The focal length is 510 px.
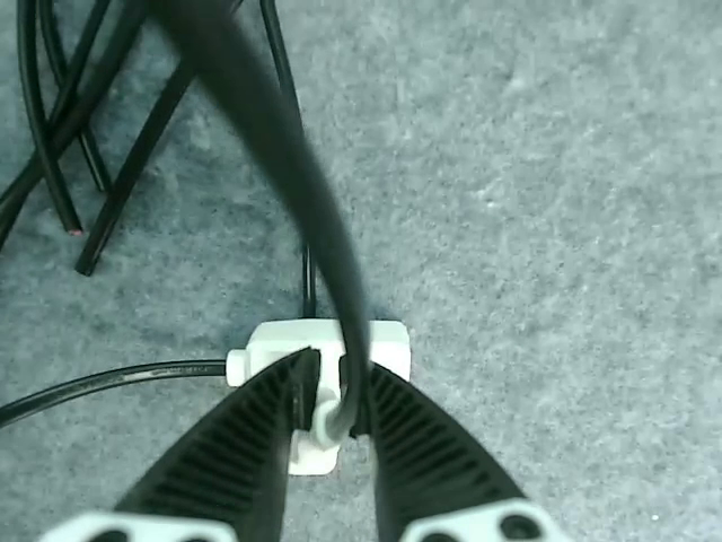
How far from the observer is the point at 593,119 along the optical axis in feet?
0.522

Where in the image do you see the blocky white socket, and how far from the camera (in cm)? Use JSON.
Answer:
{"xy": [384, 340], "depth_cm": 14.3}

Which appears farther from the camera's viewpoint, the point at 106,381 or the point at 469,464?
the point at 106,381

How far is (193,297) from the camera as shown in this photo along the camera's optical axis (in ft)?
0.542

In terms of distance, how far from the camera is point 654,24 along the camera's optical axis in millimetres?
156

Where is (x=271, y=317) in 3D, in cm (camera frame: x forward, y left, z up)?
(16.7, 3.4, -1.5)

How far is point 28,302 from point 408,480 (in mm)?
143

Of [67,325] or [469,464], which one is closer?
[469,464]

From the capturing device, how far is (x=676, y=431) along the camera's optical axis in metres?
0.172

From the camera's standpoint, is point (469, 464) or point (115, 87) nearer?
point (469, 464)

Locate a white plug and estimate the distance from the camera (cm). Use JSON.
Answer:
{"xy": [331, 427], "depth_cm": 12.0}

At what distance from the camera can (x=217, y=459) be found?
0.090 m

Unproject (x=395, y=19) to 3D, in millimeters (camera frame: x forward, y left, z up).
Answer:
(155, -6, 76)

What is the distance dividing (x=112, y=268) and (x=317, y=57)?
0.305 feet

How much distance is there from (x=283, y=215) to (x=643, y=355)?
0.126 meters

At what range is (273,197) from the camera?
161mm

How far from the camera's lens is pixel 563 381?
0.170 m

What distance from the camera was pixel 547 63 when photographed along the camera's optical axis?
15.7 centimetres

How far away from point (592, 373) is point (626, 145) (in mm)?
74
